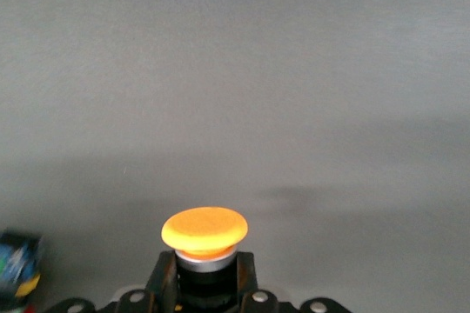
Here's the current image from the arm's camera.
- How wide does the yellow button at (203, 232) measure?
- 3.8 cm
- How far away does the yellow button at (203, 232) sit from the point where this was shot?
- 15.1 cm
